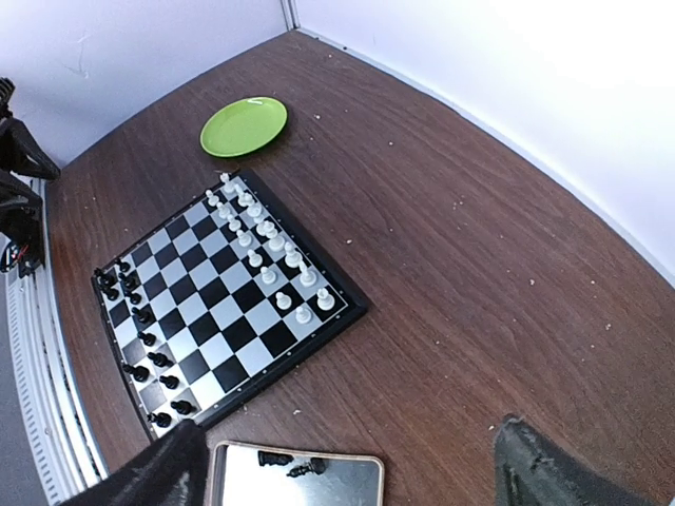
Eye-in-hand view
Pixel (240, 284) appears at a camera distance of 40.0 cm.
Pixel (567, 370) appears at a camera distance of 31.8 cm.
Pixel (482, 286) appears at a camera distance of 38.3 cm.
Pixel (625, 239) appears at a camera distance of 38.9 cm.
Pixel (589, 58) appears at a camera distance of 31.7 cm.
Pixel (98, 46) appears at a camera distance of 53.7 cm.
